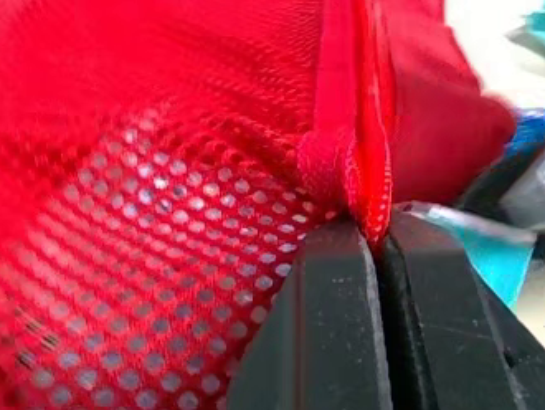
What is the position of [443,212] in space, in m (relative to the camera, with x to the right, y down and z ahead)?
(0.033, 0.001, 0.124)

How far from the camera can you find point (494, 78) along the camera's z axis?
0.23 m

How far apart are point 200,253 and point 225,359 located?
0.02m

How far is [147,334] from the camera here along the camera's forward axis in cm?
10.4

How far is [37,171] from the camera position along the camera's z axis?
12.8 cm

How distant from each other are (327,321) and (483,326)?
0.01 m

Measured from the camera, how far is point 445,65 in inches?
7.10

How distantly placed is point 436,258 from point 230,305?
44mm

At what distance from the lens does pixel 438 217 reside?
12.2 centimetres

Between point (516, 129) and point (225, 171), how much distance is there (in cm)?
7.4

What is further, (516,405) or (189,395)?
(189,395)

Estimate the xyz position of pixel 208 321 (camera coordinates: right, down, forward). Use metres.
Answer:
(-0.010, 0.018, 0.105)

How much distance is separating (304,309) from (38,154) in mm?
83

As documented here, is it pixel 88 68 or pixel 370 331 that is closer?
pixel 370 331

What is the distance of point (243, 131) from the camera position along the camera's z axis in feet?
0.44

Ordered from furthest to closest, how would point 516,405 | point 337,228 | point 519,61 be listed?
1. point 519,61
2. point 337,228
3. point 516,405

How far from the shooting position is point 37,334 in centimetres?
10.4

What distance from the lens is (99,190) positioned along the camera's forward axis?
0.409 feet

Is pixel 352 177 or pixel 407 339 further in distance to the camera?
pixel 352 177

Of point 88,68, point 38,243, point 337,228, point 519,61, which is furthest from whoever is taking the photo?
point 519,61

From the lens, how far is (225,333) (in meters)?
0.10

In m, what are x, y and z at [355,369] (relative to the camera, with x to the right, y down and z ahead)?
(0.008, 0.015, 0.061)
